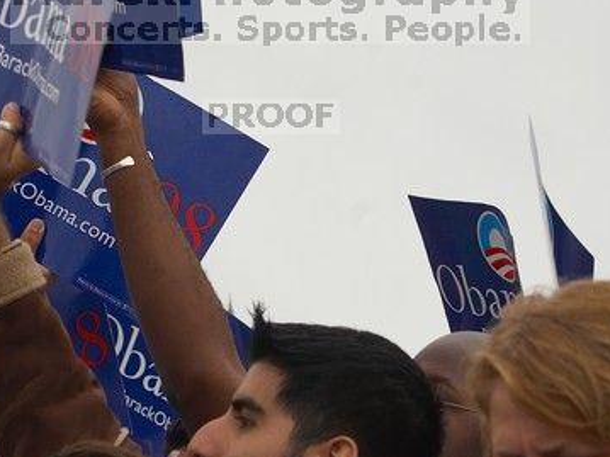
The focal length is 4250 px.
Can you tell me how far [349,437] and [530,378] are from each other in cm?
174

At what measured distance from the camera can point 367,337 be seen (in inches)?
383

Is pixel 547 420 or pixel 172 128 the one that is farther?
pixel 172 128

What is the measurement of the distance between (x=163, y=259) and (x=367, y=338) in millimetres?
682

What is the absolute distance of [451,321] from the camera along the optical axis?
13458 millimetres

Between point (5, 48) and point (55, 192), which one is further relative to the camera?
point (55, 192)

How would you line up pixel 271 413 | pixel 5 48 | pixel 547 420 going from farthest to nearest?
pixel 5 48
pixel 271 413
pixel 547 420

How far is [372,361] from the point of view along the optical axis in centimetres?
949

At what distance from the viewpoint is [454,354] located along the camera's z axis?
10.7m

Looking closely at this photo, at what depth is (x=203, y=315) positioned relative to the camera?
10.1m

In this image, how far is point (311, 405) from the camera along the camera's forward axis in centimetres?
928

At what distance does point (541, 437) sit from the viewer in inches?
294

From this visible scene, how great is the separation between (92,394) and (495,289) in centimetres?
343

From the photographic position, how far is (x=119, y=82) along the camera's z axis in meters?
10.7

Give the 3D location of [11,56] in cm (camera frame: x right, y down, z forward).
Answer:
(-77, -45, 1107)

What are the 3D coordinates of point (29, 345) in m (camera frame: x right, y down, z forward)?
(-0.65, 0.28, 10.03)

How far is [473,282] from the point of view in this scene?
1340cm

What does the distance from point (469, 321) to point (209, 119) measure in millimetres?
1822

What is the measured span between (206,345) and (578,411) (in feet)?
9.10

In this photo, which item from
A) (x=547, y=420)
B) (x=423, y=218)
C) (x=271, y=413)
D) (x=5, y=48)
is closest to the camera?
(x=547, y=420)

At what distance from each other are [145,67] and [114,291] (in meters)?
3.43

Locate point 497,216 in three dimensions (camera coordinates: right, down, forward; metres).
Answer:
(0.61, -0.04, 13.58)

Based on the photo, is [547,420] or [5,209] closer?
[547,420]
